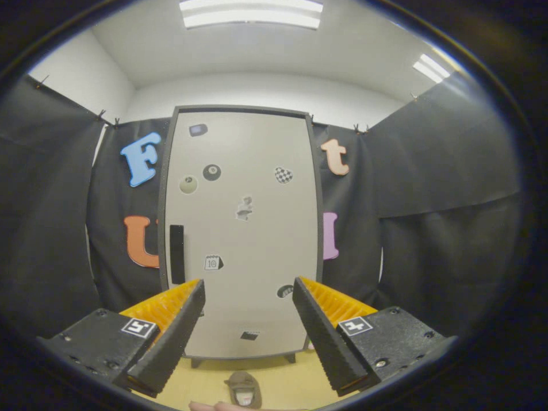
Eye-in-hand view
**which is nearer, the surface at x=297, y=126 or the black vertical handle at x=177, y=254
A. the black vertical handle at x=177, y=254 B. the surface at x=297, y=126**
A

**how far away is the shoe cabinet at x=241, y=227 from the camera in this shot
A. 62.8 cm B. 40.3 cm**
B

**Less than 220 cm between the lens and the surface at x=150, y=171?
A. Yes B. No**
A

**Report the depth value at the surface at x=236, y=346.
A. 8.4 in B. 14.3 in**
B

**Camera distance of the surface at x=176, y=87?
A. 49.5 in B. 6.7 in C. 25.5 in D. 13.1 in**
A

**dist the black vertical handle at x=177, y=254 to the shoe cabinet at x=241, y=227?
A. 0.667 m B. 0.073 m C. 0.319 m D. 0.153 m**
D

